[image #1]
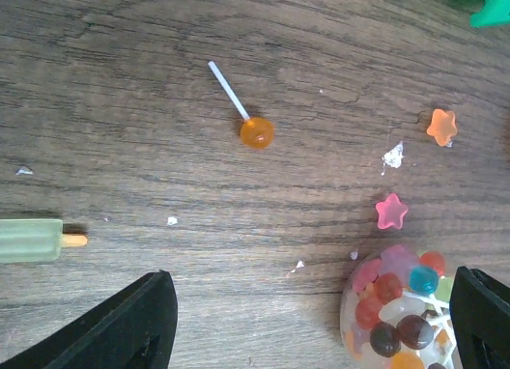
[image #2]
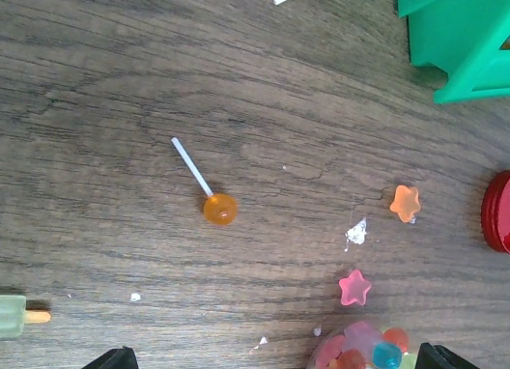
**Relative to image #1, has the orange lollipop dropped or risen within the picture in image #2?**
dropped

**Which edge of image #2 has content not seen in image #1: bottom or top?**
top

